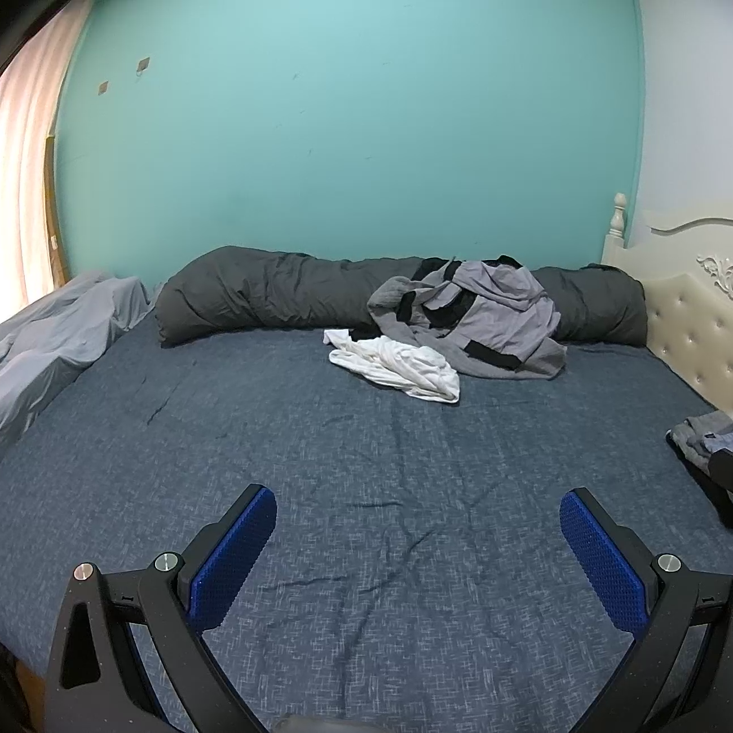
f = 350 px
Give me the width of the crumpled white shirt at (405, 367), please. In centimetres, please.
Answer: Approximately 11.2 centimetres
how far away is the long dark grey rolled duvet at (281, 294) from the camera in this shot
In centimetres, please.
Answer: Approximately 99.6 centimetres
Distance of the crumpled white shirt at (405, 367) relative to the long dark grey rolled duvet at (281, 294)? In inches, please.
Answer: Approximately 19.4 inches
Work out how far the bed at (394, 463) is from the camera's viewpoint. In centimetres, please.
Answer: Approximately 62.8 centimetres
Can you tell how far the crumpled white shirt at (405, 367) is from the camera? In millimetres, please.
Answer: Approximately 814 millimetres
